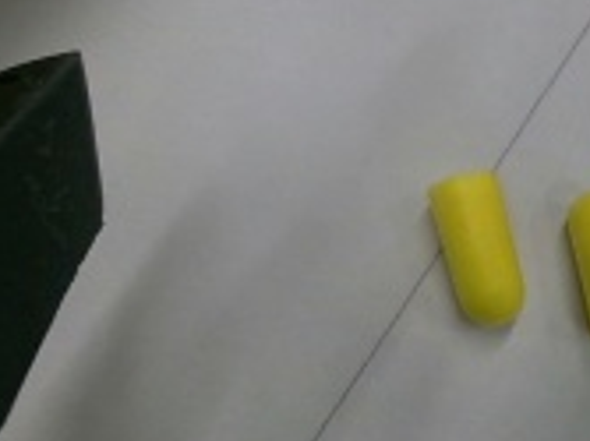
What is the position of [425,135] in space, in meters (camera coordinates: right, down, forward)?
(0.025, -0.016, 0.142)

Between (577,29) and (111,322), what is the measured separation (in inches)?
4.17

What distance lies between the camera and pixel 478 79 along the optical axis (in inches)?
5.77

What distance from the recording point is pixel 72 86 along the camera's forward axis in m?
0.098

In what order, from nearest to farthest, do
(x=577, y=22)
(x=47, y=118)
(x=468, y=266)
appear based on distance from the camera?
(x=47, y=118)
(x=468, y=266)
(x=577, y=22)

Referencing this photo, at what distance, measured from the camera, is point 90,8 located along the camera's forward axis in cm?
14.7

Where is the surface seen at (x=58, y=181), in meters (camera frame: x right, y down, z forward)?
(-0.029, -0.005, 0.095)

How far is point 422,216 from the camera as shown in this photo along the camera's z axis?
138 millimetres

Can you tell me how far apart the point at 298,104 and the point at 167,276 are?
4.0 centimetres

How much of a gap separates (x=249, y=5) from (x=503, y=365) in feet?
0.270

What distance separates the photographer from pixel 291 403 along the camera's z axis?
0.127 meters

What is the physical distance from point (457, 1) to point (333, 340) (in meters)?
0.073

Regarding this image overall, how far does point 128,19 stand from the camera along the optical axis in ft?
0.482

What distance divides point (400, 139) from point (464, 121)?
0.51 inches

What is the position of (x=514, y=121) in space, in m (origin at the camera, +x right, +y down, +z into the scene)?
(0.042, -0.019, 0.144)

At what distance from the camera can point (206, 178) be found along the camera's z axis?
5.43 inches

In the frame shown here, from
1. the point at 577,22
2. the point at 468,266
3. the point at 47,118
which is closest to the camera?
the point at 47,118

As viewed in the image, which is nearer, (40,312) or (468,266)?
(40,312)

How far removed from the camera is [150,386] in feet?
0.415

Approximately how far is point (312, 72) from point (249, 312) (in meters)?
0.047

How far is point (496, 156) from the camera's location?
14.2 cm
